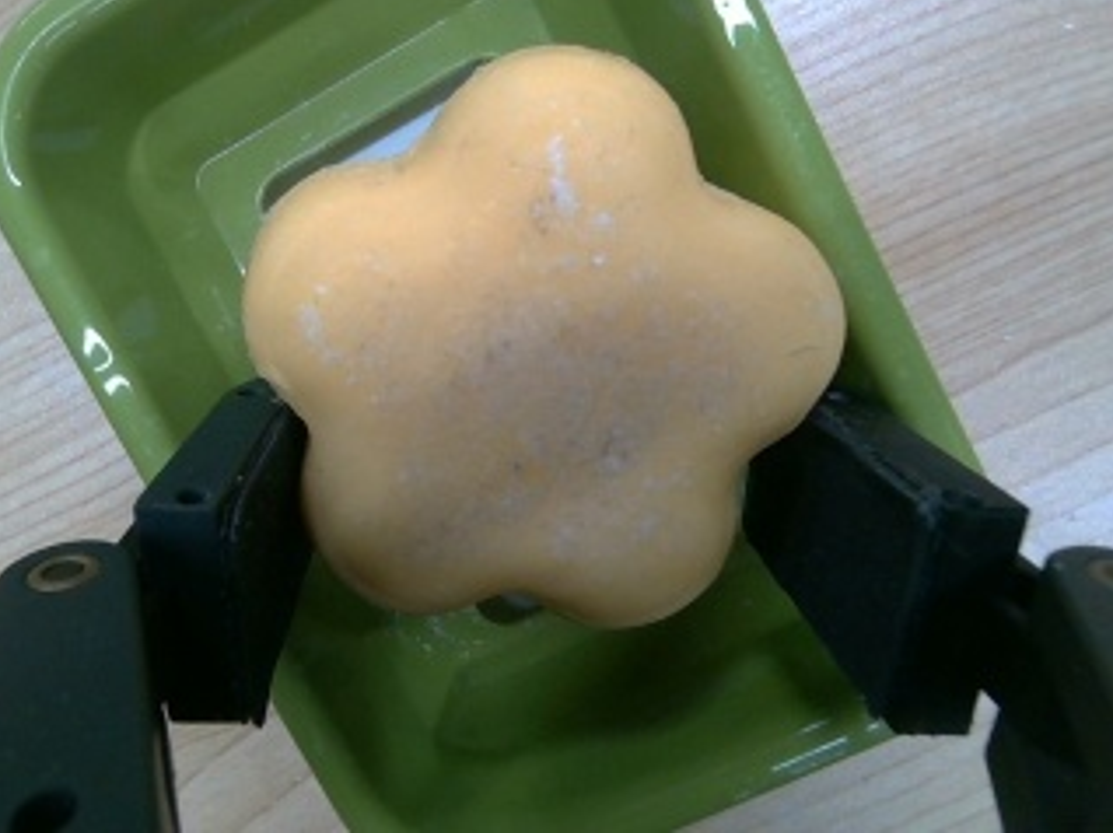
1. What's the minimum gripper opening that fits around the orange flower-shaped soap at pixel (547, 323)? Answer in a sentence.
From the image, the width of the orange flower-shaped soap at pixel (547, 323) is estimated at 2.1 inches.
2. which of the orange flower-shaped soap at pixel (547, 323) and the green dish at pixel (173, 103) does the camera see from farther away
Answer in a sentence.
In this photo, of the orange flower-shaped soap at pixel (547, 323) and the green dish at pixel (173, 103), the more distant one is the green dish.
